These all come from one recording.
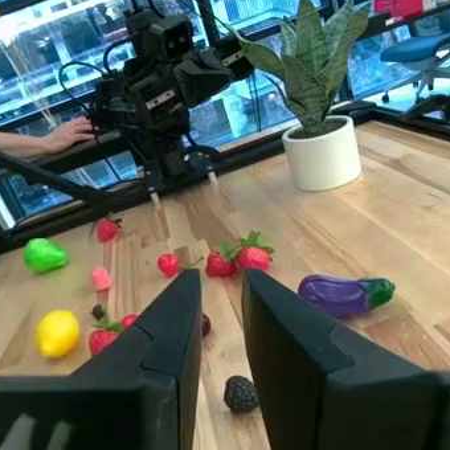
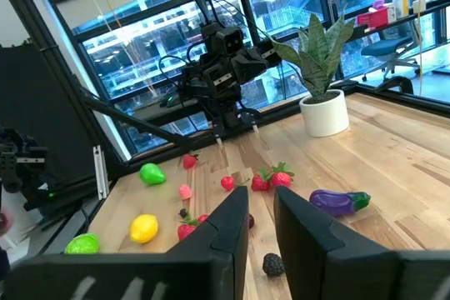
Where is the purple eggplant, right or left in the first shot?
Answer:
right
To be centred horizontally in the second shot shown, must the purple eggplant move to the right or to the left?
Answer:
left
